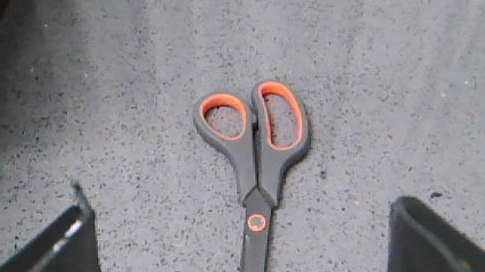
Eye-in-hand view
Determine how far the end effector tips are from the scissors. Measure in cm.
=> 23.5
